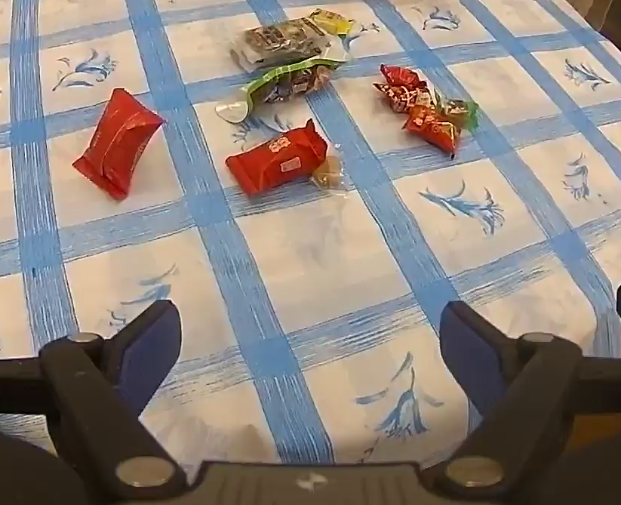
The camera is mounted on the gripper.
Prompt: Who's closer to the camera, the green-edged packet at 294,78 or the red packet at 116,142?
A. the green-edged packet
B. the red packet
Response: B

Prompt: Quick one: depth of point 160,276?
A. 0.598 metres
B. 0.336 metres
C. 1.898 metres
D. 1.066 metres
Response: B

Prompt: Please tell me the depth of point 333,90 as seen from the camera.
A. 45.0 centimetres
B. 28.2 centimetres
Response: A

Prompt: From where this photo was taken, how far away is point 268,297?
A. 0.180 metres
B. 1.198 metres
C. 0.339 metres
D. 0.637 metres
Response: C

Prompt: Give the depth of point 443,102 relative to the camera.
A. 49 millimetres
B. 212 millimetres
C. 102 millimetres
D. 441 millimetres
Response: D

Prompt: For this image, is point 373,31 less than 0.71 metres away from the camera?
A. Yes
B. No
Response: A

